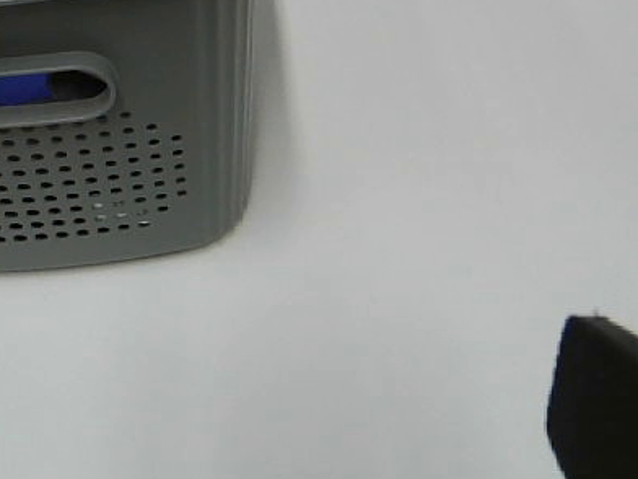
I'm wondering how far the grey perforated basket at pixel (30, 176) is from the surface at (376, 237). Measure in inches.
7.6 inches
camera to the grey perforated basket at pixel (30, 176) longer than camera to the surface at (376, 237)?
no
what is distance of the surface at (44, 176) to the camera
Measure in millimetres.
352 millimetres
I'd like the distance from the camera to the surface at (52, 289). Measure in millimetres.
416 millimetres
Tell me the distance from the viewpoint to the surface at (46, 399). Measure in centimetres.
38.1 centimetres
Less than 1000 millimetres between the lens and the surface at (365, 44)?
yes
